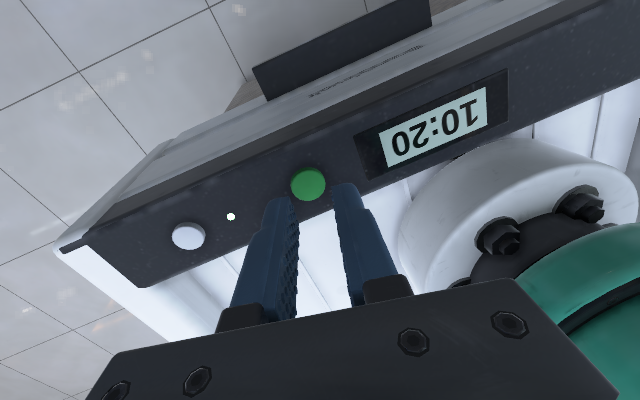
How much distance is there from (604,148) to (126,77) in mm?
1481

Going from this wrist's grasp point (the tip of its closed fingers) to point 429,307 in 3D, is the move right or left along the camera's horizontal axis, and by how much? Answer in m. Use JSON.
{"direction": "right", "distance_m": 0.021}

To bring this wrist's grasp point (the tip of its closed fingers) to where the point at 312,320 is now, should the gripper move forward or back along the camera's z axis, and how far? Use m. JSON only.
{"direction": "back", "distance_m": 0.072}

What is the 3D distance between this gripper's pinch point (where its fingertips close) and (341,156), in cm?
3.4

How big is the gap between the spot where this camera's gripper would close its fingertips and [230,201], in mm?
49

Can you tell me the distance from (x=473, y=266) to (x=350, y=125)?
0.120m

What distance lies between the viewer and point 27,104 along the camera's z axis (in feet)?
3.745

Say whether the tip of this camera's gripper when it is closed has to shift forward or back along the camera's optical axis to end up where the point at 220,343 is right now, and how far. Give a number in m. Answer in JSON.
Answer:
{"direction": "back", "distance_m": 0.072}

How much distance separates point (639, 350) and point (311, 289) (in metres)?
0.179

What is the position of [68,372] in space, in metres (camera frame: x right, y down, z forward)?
(-1.874, 1.286, 2.018)

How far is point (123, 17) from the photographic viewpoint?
3.441 feet

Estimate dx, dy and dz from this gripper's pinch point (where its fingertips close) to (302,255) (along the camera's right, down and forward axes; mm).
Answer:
(-11, 39, 86)

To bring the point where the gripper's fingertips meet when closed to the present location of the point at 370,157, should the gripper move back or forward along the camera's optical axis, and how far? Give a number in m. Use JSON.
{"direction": "forward", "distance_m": 0.019}

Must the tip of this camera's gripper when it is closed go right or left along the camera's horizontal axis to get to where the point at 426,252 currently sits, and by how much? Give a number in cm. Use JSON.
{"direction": "right", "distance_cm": 6.9}

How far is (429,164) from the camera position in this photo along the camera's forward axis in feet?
0.488

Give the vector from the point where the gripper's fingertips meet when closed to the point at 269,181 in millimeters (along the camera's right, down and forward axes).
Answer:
(-23, -13, 18)

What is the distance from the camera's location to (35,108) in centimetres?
115.3

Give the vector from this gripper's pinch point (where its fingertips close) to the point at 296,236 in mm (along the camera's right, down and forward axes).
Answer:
(-7, 11, -12)

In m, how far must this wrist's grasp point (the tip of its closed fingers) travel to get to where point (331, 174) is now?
0.028

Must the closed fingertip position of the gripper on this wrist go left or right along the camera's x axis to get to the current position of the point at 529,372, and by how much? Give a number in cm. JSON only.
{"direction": "right", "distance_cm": 2.9}
